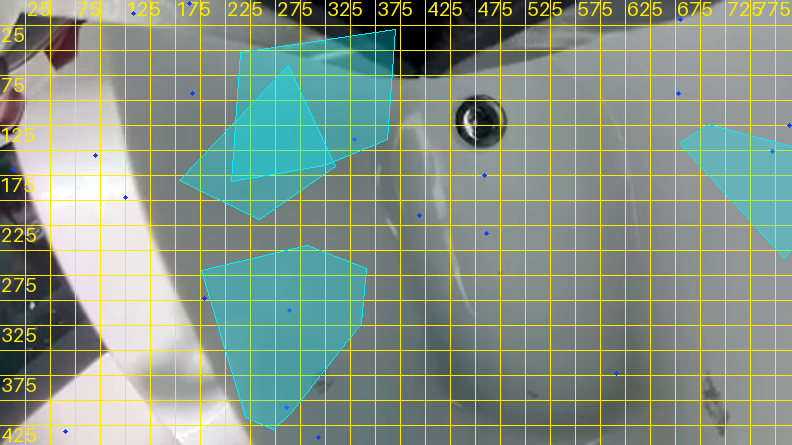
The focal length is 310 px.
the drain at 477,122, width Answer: 0.068 meters wide.
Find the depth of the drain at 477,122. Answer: 0.398 meters or so.
